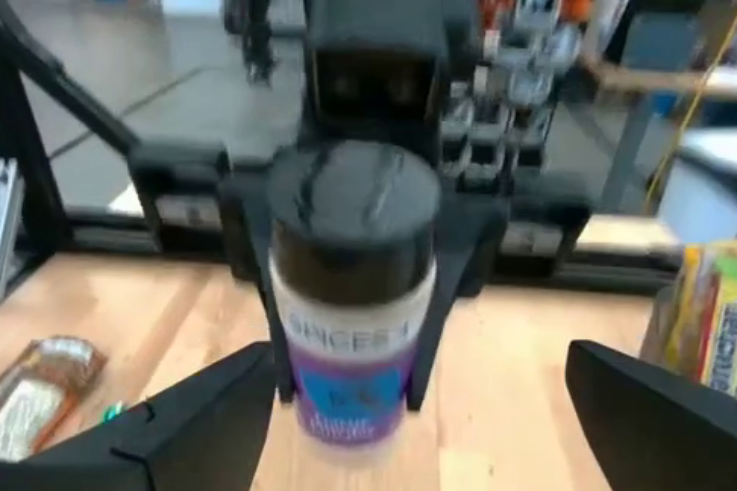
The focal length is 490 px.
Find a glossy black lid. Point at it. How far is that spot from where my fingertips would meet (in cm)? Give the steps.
Where the fingertips would meet: at (420, 359), depth ≈ 10.9 cm
Glossy black lid: at (355, 190), depth ≈ 12.3 cm
Ahead = object depth - fingertip depth = 12.3 - 10.9 = 1.4 cm
Right of the fingertips ≈ -1.5 cm
Down from the fingertips ≈ -4.0 cm
Distance = sqrt(ahead^2 + right^2 + down^2) = sqrt(1.4^2 + (-1.5)^2 + (-4.0)^2) = 4.5 cm
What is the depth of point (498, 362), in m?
0.438
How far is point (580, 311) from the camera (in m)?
0.503
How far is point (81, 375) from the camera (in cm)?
38.1
